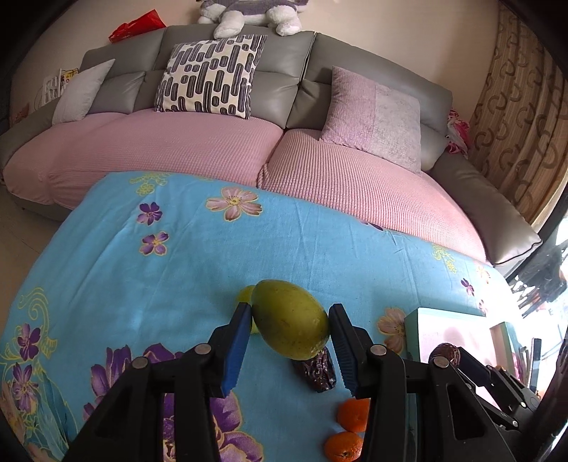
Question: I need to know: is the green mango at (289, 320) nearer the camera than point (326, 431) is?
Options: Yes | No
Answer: Yes

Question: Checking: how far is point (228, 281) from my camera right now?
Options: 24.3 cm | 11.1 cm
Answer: 24.3 cm

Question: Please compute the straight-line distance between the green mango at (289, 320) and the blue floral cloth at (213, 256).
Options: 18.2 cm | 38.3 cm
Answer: 18.2 cm

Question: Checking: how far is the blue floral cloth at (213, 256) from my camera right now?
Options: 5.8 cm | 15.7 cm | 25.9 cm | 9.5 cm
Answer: 25.9 cm

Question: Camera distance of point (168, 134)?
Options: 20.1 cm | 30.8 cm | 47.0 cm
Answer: 47.0 cm

